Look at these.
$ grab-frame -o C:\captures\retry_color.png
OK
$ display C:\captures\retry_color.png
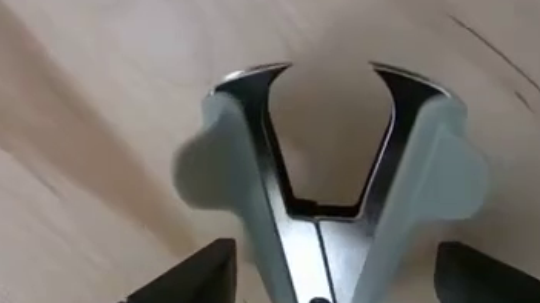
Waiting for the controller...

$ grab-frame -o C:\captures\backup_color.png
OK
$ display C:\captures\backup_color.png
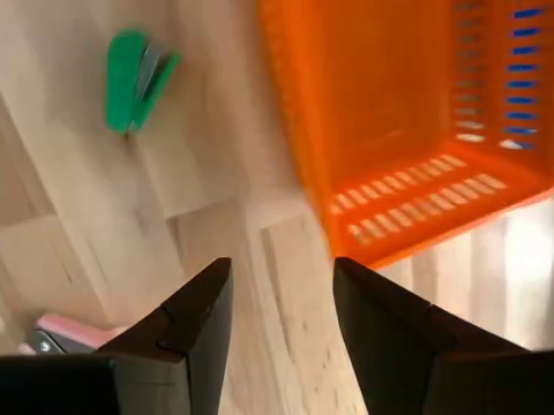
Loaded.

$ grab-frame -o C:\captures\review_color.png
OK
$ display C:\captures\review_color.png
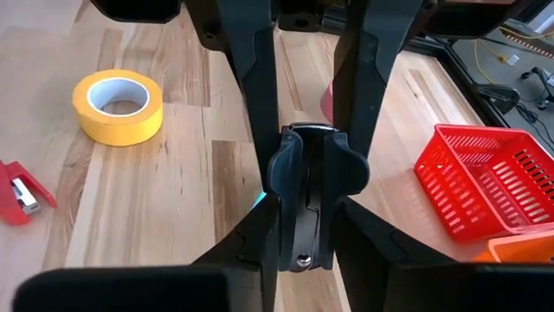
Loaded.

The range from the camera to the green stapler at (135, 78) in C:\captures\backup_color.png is 14 centimetres.
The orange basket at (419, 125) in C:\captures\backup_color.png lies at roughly 20 centimetres from the camera.
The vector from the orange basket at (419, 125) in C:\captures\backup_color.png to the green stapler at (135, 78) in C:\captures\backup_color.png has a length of 14 centimetres.
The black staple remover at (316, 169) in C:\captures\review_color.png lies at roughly 10 centimetres from the camera.
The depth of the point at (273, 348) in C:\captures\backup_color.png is 23 centimetres.
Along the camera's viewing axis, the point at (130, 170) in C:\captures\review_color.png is 21 centimetres out.
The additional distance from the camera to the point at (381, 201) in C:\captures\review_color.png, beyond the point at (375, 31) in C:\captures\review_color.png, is 18 centimetres.
